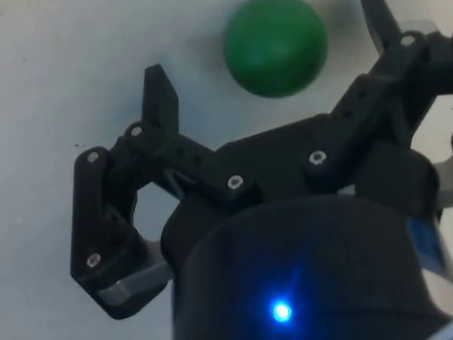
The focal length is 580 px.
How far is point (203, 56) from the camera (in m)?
0.27
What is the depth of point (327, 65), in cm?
28.0
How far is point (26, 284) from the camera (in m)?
0.42
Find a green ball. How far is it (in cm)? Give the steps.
Position in the image: (274, 48)
Edge pixels: (229, 23), (320, 68)
Span in the image = √((320 − 229)² + (68 − 23)²) = 102 px
Actual span ≈ 4.1 cm
Distance = focal length × actual span / span in the image = 580 × 4.1 / 102 = 23.3 cm
